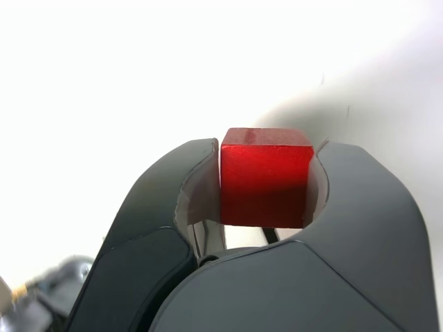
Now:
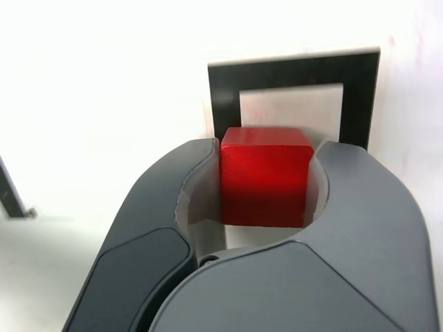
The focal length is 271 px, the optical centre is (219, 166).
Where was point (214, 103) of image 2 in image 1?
[264, 231]
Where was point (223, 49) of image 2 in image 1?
hidden
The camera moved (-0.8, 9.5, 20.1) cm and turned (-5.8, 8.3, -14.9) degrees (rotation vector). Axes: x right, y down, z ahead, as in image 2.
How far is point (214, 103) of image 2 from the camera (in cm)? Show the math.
In image 1: (264, 231)
Lens distortion: small
Without the rotation = (264, 231) rotated by (5.8, -8.3, 14.9) degrees = (210, 206)
Disparity in y = 206 − 103 = 103 px
Pixels from centre = 206 − 166 = 40 px
Depth = (focal length × move down − pixels from centre × move ahead) / disparity = (271 × 9.5 − 40 × 20.1) / 103 = (2574.5 − 804) / 103 = 1770.5 / 103 = 17.2 cm
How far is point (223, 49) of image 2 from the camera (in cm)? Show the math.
In image 1: hidden, so can't triangulate
Depth ≈ 15.7 cm
